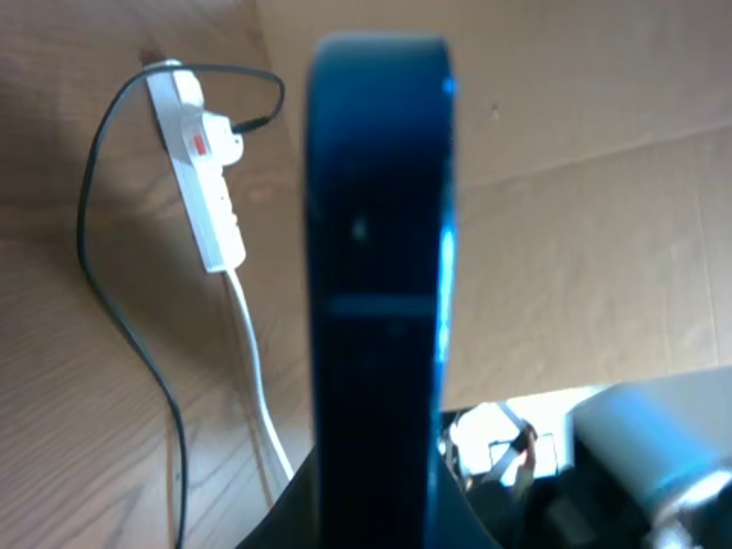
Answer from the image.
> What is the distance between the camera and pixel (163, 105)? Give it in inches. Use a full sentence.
Relative to the camera, pixel (163, 105) sits at a depth of 18.8 inches.
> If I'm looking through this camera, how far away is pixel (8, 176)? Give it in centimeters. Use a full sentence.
The range from the camera to pixel (8, 176) is 30.6 centimeters.
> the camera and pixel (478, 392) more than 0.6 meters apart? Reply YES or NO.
YES.
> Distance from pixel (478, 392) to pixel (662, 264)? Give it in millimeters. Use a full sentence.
The real-world distance between pixel (662, 264) and pixel (478, 392) is approximately 405 millimeters.
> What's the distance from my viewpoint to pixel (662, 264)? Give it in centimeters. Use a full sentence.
In this image, the depth of pixel (662, 264) is roughly 83.9 centimeters.
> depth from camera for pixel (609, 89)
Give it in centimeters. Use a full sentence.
Measured from the camera, pixel (609, 89) is 80.4 centimeters away.
